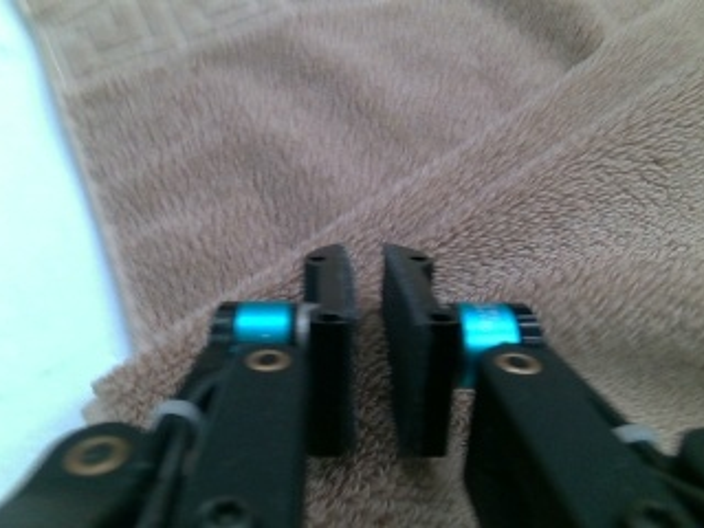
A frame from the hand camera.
the spot at pixel <498, 201> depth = 13.6 cm
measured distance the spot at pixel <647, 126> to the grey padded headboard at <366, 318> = Can't see any grey padded headboard
nearest pick (the spot at pixel <152, 56>, the spot at pixel <3, 379>) = The spot at pixel <3, 379>
